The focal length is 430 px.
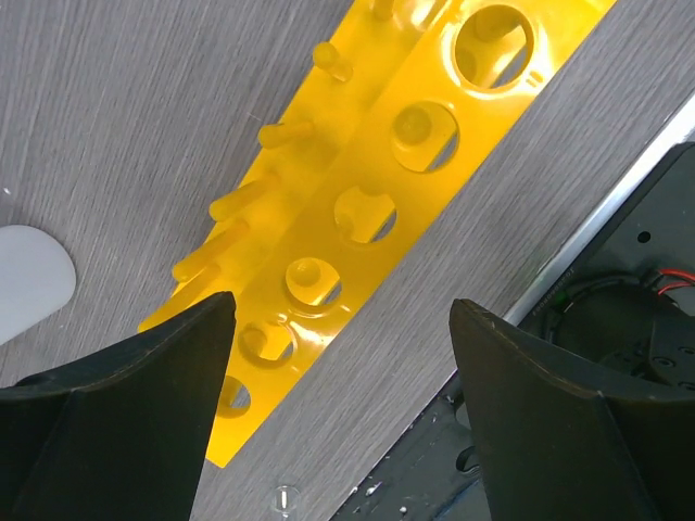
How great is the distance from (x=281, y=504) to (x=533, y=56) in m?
0.33

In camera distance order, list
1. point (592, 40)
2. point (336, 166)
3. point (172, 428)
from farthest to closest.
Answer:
1. point (592, 40)
2. point (336, 166)
3. point (172, 428)

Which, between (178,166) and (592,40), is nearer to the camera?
(592,40)

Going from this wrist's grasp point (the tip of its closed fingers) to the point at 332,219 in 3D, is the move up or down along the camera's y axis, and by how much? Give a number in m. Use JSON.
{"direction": "up", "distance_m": 0.032}

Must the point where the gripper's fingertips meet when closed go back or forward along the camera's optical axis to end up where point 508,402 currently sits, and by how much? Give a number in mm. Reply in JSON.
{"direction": "back", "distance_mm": 51}

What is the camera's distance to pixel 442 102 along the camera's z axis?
12.5cm

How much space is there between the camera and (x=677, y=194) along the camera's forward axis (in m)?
0.21

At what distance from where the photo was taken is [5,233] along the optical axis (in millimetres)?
240

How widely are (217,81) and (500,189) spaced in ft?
0.52

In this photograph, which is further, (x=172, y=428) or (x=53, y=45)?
(x=53, y=45)

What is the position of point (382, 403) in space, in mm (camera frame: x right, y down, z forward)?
(22, 93, 277)

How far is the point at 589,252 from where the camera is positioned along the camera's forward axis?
22.8 centimetres

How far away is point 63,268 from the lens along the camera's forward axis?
25.4cm

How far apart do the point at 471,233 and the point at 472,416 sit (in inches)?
5.00

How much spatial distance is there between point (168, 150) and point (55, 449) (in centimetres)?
20.4

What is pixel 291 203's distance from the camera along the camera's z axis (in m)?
0.22

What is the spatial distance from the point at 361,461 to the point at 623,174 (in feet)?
0.79

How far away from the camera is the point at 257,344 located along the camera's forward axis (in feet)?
0.54

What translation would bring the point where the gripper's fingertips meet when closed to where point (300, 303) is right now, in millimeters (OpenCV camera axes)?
(-15, -2, 5)

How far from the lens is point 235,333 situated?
0.518ft

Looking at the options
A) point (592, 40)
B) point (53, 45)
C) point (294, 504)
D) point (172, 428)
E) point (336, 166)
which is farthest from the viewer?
point (294, 504)

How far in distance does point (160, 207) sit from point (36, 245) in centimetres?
7.4

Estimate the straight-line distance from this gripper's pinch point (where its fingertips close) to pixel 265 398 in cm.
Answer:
5.0

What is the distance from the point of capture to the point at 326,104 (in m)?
0.21

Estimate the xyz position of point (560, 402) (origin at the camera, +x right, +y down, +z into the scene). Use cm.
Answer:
(3.7, 2.5, 7.4)

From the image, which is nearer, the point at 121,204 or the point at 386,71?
the point at 386,71

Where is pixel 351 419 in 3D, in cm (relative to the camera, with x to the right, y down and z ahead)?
(0.1, 10.7, 28.4)
